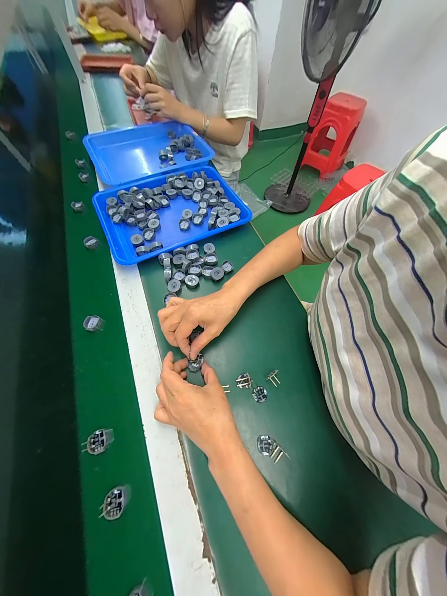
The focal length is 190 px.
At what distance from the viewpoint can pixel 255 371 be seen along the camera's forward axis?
1.087 feet

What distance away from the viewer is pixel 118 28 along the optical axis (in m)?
1.02

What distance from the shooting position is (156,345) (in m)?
0.34

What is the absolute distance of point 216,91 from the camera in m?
0.62

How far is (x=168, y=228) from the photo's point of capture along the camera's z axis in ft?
1.51

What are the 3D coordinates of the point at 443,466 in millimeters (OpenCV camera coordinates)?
(178, 136, 153)

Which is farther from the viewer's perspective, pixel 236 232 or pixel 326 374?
pixel 236 232

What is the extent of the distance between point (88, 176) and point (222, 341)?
2.009ft

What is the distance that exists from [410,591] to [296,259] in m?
0.39

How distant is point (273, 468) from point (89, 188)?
76.7cm

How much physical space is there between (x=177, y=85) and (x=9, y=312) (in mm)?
1064

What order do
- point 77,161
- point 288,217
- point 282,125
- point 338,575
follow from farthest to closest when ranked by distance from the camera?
point 282,125, point 288,217, point 77,161, point 338,575

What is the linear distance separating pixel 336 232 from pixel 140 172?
72.9 cm

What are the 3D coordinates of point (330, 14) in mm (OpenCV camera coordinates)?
(443, -1176, 786)

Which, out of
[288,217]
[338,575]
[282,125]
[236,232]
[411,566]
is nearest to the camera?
[411,566]

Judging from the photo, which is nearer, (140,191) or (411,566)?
(411,566)

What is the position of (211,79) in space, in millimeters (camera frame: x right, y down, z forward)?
(-38, -715, 620)

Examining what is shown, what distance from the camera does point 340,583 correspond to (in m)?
0.19

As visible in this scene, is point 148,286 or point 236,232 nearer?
point 148,286

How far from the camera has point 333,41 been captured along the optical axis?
876 millimetres

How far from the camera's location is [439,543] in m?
0.16

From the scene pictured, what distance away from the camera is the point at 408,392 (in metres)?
0.19

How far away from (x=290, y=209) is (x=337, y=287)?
5.222 ft
